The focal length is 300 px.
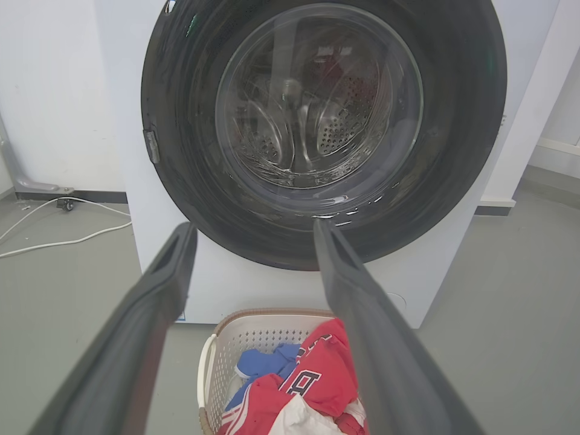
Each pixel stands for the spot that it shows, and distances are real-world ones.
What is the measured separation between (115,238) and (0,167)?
20.84 inches

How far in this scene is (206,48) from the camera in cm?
36.1

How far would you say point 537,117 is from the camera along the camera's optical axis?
42.21 inches

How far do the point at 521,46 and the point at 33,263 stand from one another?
3.983 feet

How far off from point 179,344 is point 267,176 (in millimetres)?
424

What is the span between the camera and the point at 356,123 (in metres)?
0.49

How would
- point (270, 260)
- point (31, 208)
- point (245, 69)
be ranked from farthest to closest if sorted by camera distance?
point (31, 208) → point (270, 260) → point (245, 69)

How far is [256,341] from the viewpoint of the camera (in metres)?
0.57

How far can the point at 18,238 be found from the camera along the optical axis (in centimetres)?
89.8

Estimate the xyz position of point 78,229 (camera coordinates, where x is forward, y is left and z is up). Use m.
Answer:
(0.974, 0.737, -0.042)

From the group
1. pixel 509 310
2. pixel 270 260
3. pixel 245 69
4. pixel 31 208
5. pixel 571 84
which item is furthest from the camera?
pixel 571 84

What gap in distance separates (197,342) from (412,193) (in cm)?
53.4

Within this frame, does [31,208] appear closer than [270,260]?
No

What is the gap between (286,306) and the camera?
2.086 ft

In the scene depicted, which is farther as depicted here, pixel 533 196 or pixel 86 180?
pixel 533 196

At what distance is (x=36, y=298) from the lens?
70.8 centimetres

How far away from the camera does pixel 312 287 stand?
0.61 m

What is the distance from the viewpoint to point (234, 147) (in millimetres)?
484

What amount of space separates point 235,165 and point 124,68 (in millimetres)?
210

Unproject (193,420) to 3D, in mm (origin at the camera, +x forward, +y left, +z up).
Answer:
(516, 172, -363)

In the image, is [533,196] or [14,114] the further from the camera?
[533,196]

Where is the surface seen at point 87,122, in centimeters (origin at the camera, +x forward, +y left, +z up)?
(97.4, 71.5, 33.4)

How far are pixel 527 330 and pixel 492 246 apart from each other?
387 millimetres
